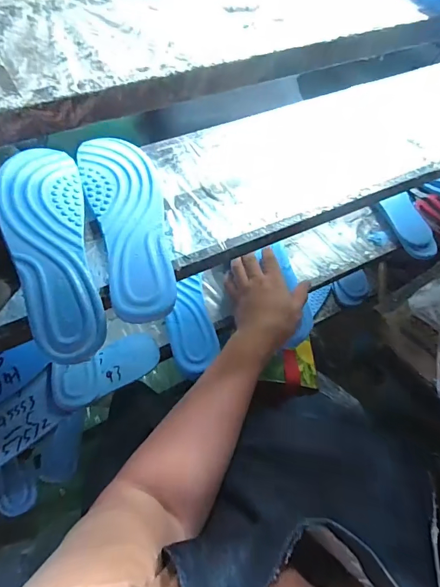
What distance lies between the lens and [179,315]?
1.742 feet

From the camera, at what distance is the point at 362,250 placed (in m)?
0.641

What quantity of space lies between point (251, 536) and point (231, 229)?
33.1cm

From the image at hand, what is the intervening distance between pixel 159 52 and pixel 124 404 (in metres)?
0.613

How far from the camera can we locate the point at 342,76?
2.479 feet

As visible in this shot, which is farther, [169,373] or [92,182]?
[169,373]

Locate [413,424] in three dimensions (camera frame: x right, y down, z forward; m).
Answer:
(0.289, 0.192, 0.573)

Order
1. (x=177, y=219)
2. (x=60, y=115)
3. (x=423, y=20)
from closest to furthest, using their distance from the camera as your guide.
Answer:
(x=60, y=115)
(x=423, y=20)
(x=177, y=219)

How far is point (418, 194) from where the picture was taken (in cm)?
68.2

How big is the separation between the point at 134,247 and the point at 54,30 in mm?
203

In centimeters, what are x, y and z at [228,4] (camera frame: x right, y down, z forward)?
(0.6, -20.7, 25.1)

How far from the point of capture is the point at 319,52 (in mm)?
237

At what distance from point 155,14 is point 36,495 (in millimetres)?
683

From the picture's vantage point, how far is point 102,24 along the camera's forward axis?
0.740 feet

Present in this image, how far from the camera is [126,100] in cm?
20.8

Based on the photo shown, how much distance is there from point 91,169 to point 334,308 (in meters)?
0.432

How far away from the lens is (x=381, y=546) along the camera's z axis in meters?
0.458

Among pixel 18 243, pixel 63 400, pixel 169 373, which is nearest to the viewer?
pixel 18 243

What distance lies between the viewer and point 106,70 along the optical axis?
20.5 cm

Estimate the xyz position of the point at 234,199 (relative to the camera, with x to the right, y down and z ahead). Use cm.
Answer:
(1.7, -11.2, 43.4)

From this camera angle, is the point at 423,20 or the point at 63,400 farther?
the point at 63,400

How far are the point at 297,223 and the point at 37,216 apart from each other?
27.5 centimetres

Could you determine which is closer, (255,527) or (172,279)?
(172,279)
